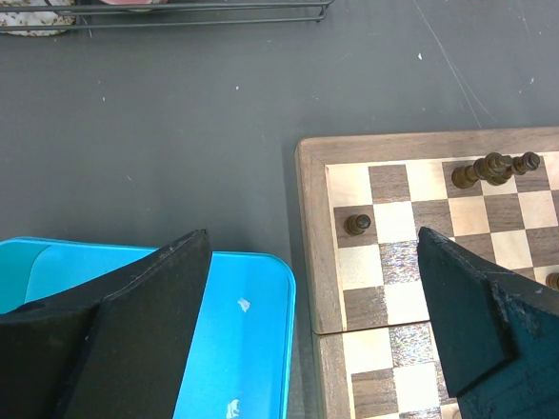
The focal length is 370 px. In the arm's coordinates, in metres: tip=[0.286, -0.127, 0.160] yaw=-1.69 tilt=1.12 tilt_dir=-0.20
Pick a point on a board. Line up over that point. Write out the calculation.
Board: at (540, 224)
Spot straight below the gripper: (284, 260)
Offset right in the picture ≈ 0.203 m
Offset up in the picture ≈ 0.028 m
Picture right, in the arm's axes = (cos(yaw), sin(yaw)) = (cos(-1.69), sin(-1.69)) = (-0.119, -0.993)
Picture up, in the arm's axes = (-sin(yaw), cos(yaw)) = (0.993, -0.119)
Move = offset right × picture right + offset up × picture up = 0.203 × (-0.119, -0.993) + 0.028 × (0.993, -0.119) = (0.004, -0.205) m
Target = tip + move = (0.286, -0.127) + (0.004, -0.205) = (0.290, -0.332) m
Length of the move = √(0.004² + (-0.205)²) = 0.205 m
Lined up before moving (within 0.02 m)? 0.205 ≥ 0.02, so no
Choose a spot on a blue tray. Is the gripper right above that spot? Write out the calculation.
Blue tray: at (238, 366)
Spot straight below the gripper: (284, 260)
Offset right in the picture ≈ -0.031 m
Offset up in the picture ≈ -0.075 m
Picture right, in the arm's axes = (cos(yaw), sin(yaw)) = (cos(-1.69), sin(-1.69)) = (-0.119, -0.993)
Picture up, in the arm's axes = (-sin(yaw), cos(yaw)) = (0.993, -0.119)
Move = offset right × picture right + offset up × picture up = -0.031 × (-0.119, -0.993) + (-0.075) × (0.993, -0.119) = (-0.071, 0.040) m
Target = tip + move = (0.286, -0.127) + (-0.071, 0.040) = (0.215, -0.087) m
Length of the move = √((-0.071)² + 0.040²) = 0.081 m
Lined up (within 0.02 m)? 0.081 ≥ 0.02, so no
